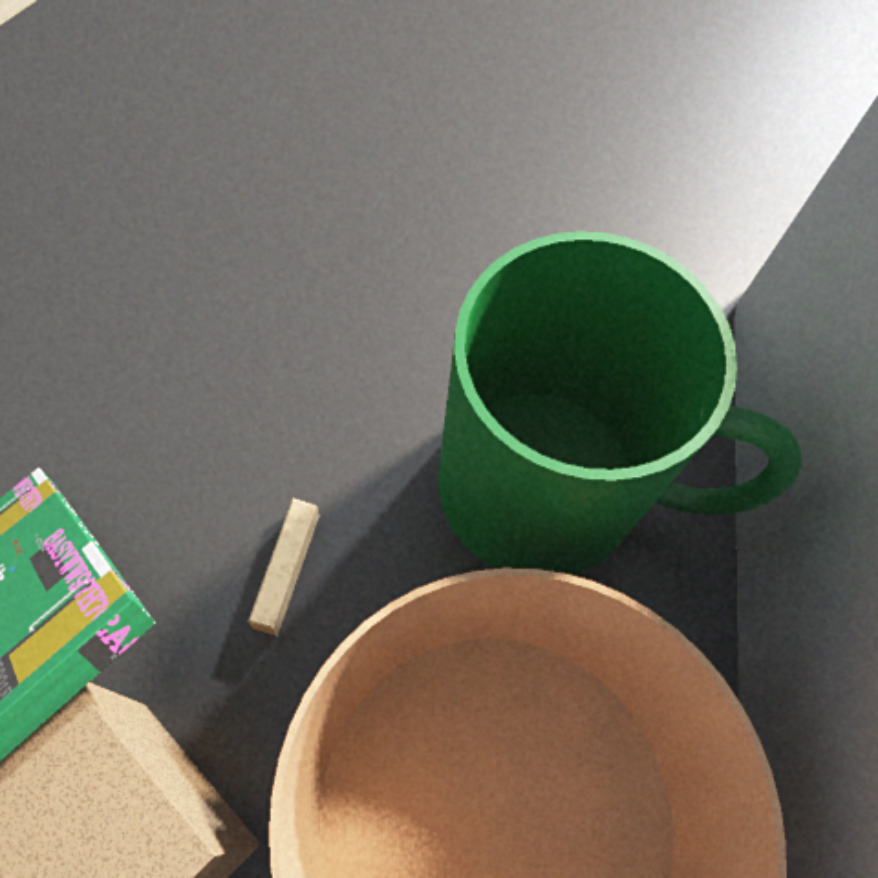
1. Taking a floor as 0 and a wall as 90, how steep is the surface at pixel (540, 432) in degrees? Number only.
0
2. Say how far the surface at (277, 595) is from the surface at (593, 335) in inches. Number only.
6
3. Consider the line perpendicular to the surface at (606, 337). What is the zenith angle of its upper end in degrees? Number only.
90
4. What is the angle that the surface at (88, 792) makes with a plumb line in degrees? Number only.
90
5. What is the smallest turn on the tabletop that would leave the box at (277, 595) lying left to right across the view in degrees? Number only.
74
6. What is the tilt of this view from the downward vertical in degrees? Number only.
23
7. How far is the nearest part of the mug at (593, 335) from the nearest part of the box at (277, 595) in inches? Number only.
2
